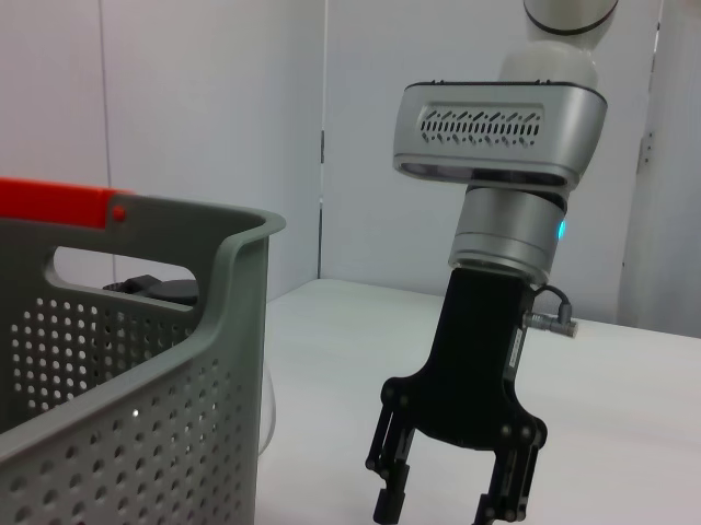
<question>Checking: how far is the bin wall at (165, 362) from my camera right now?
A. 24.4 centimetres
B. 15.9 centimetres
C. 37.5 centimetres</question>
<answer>A.</answer>
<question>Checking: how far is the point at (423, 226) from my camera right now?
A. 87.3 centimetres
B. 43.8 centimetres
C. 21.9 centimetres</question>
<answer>A.</answer>
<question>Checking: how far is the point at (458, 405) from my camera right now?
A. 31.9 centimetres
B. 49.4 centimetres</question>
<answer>A.</answer>
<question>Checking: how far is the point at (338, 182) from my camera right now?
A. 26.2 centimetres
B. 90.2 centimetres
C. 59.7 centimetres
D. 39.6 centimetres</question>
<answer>B.</answer>
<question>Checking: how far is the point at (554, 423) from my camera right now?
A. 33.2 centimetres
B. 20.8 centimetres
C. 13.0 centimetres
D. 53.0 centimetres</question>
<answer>D.</answer>
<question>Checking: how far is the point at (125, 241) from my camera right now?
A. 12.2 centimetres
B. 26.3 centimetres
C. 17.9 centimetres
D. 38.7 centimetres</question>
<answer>D.</answer>
